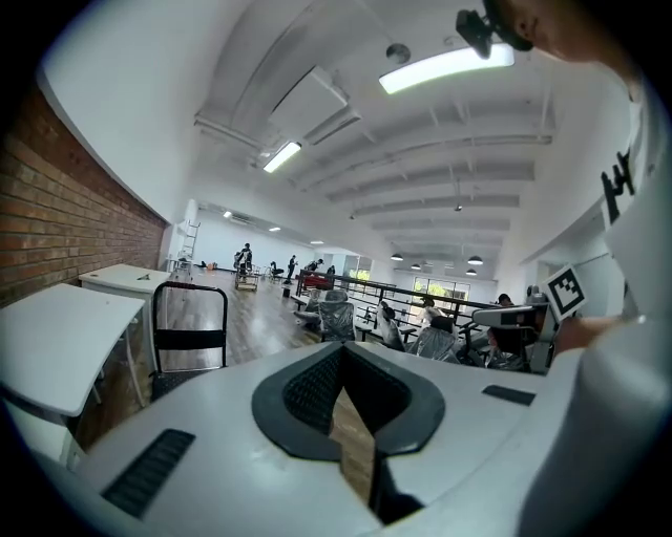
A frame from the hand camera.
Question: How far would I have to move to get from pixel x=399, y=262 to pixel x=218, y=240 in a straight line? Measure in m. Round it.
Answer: About 6.6 m.

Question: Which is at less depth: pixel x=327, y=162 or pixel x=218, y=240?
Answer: Pixel x=327, y=162.

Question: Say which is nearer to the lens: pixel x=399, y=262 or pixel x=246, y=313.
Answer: Pixel x=246, y=313.

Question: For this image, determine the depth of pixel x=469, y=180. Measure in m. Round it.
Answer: About 2.6 m.

